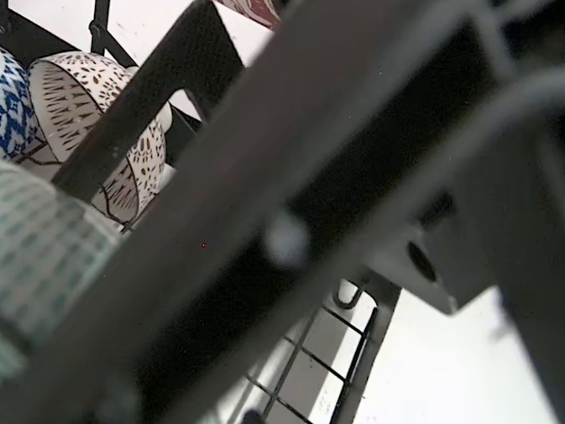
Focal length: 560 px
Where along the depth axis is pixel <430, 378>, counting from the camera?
40.1cm.
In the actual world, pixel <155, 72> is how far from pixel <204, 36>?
1.4cm.
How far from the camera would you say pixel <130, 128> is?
12.7cm.
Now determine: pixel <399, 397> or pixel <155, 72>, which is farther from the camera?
Pixel <399, 397>.
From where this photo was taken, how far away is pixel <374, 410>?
37.3cm.
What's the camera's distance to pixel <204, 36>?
12.9cm.
